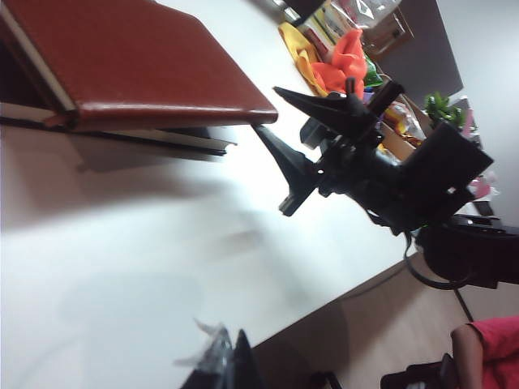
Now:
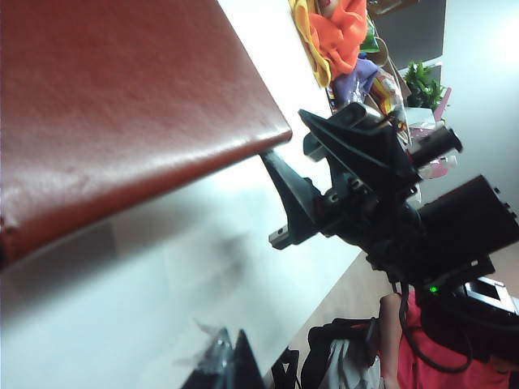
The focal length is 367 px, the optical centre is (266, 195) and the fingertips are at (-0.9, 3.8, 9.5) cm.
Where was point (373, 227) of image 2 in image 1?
[352, 170]
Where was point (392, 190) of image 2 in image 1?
[355, 130]
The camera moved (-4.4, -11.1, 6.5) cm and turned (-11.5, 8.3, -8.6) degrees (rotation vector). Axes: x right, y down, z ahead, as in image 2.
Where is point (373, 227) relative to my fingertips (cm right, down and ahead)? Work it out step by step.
Match in image 1: (352, 170)
Lens distortion: small
Without the rotation = (352, 170) rotated by (11.5, -8.3, 8.6) degrees = (308, 105)
Shift in y = 105 - 227 = -122 px
Pixels from centre = 105 - 195 = -90 px
Depth = (focal length × move down - pixels from centre × move ahead) / shift = (367 × (-11.1) - (-90) × 6.5) / (-122) = (-4073.7 - (-585)) / (-122) = -3488.7 / (-122) = 28.6 cm
Right of the camera = (x - centre x) × depth / focal length = (373 - 266) × 28.6 / 367 = 8.3 cm
Down from the camera = (y - centre y) × depth / focal length = (227 - 195) × 28.6 / 367 = 2.5 cm
Offset = (right, down, depth) - fingertips = (8.3, 2.5, 28.6) - (-0.9, 3.8, 9.5) = (9.2, -1.3, 19.1) cm
Between the fingers? no
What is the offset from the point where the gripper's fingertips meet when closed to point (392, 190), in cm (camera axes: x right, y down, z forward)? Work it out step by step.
Match in image 1: (355, 130)
Lens distortion: small
Without the rotation = (355, 130) rotated by (11.5, -8.3, 8.6) degrees = (318, 64)
Shift in y = 64 - 190 = -126 px
Pixels from centre = 64 - 195 = -131 px
Depth = (focal length × move down - pixels from centre × move ahead) / shift = (367 × (-11.1) - (-131) × 6.5) / (-126) = (-4073.7 - (-851.5)) / (-126) = -3222.2 / (-126) = 25.6 cm
Right of the camera = (x - centre x) × depth / focal length = (392 - 266) × 25.6 / 367 = 8.8 cm
Down from the camera = (y - centre y) × depth / focal length = (190 - 195) × 25.6 / 367 = -0.3 cm
Offset = (right, down, depth) - fingertips = (8.8, -0.3, 25.6) - (-0.9, 3.8, 9.5) = (9.7, -4.1, 16.1) cm
Between the fingers? no
